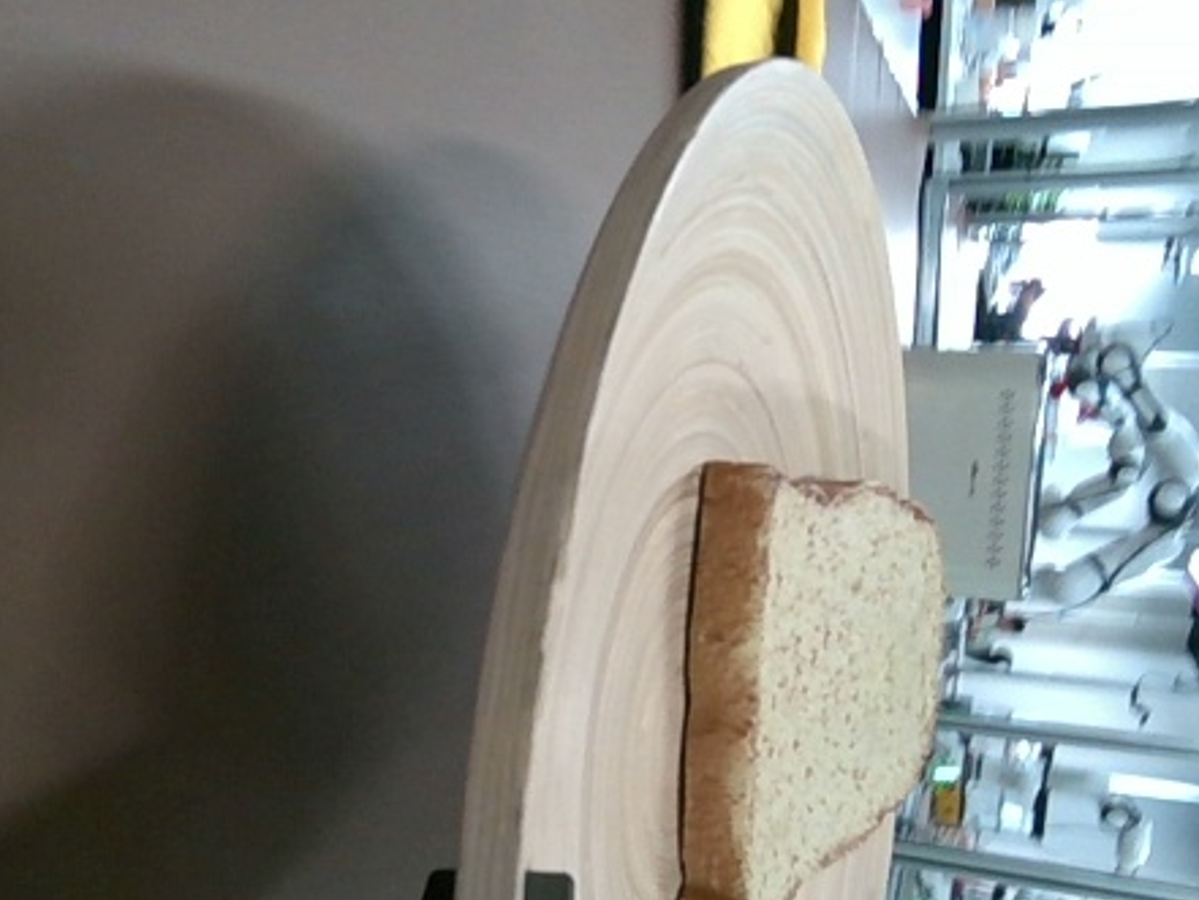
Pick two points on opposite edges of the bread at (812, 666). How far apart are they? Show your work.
Actual size ~ 10.3 cm
Endpoints: (795, 892), (826, 483)
Size in pixels = sqrt((826 - 795)**2 + (892 - 483)**2) = 410 px
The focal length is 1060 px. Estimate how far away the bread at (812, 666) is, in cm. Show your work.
Depth = focal length * actual size / size in pixels = 1060 * 10.3 / 410 = 26.6 cm
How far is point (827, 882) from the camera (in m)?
0.320
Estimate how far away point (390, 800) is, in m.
0.266
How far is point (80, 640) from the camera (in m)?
0.170
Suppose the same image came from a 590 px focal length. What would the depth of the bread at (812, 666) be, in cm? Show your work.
Depth = focal length * actual size / size in pixels = 590 * 10.3 / 410 = 14.8 cm
